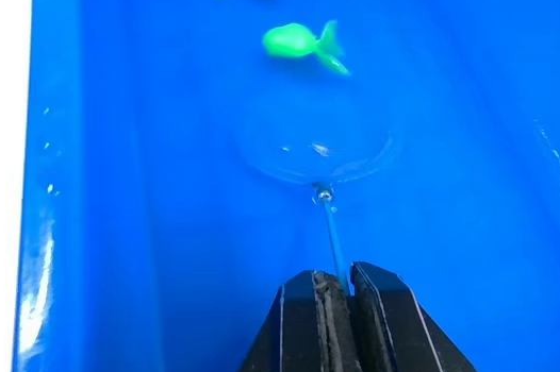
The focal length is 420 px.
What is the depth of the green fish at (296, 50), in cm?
18.9
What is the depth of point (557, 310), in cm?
15.3
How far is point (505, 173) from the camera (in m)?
0.176
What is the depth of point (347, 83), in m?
0.179
